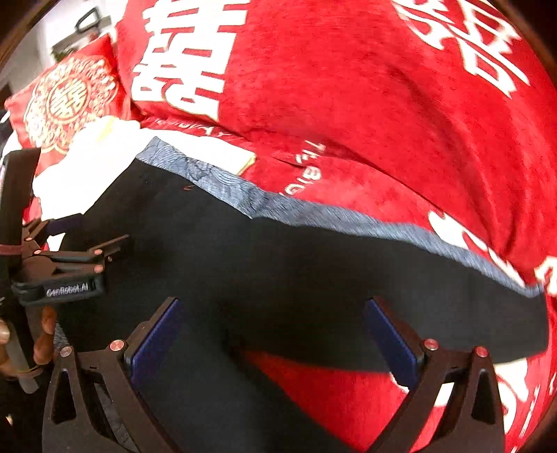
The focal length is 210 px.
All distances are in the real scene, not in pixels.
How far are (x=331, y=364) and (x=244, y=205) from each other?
18.7 cm

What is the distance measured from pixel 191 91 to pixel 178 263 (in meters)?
0.33

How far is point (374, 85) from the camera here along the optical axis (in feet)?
0.64

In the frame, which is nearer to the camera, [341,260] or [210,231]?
[341,260]

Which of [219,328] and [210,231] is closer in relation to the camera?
[219,328]

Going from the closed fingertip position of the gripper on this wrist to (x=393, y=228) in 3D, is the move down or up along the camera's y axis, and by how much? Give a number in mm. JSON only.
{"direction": "up", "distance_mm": 46}

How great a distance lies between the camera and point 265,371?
13.6 centimetres

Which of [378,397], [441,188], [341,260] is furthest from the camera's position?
[441,188]

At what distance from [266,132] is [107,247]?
30.0cm

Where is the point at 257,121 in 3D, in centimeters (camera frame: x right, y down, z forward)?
(-2.6, -19.3, 32.0)

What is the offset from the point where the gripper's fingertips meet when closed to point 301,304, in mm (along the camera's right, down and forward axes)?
(22, 19, 40)

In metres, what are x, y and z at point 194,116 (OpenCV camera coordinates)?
(-0.155, -0.238, 0.353)

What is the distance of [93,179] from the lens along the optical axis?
27.5 cm

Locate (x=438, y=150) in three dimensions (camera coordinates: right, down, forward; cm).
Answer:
(20.7, -10.9, 19.2)

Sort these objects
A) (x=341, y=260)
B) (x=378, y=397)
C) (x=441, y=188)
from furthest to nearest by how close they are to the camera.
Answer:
(x=441, y=188) → (x=341, y=260) → (x=378, y=397)

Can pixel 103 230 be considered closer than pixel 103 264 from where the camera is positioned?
No

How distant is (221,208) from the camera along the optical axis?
24.1 cm

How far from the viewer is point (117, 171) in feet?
0.92

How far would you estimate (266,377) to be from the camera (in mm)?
132

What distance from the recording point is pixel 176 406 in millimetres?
104

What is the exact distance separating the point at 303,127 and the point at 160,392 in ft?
1.18

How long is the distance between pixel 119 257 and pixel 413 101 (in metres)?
0.34

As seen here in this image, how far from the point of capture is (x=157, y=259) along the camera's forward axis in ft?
0.65

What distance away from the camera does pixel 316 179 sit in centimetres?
28.2

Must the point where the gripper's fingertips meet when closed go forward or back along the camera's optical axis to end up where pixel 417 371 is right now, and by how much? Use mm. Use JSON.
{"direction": "back", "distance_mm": 76}

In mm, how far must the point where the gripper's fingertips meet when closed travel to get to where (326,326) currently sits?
59

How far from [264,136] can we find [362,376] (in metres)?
0.36
